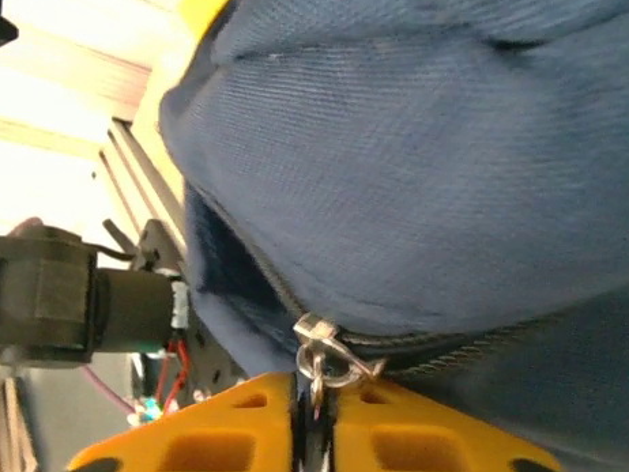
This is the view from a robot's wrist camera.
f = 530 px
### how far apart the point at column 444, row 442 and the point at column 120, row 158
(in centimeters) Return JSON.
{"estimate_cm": 60.1}

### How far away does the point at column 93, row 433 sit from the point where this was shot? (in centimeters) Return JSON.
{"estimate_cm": 54.7}

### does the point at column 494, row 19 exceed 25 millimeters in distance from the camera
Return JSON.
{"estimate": true}

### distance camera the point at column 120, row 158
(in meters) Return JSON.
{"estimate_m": 0.610}

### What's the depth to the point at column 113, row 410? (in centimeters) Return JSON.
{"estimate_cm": 51.5}

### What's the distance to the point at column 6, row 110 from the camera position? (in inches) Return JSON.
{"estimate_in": 23.2}

